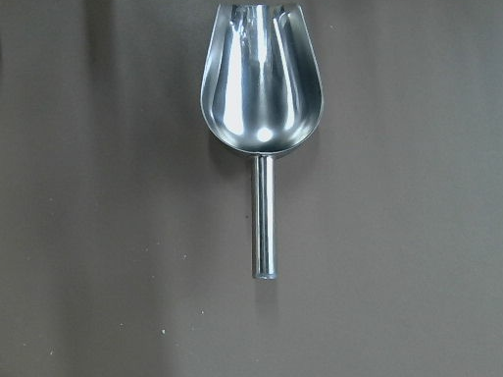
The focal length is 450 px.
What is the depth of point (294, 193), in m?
0.39
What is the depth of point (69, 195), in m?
0.39
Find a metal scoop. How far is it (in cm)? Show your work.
Location: (263, 88)
Edges: (261, 5), (261, 278)
Span in the image = 278 − 5 = 273 px
Real span ≈ 22.9 cm
Depth = focal length × real span ÷ span in the image = 450 × 22.9 ÷ 273 = 37.7 cm
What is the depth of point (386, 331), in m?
0.38
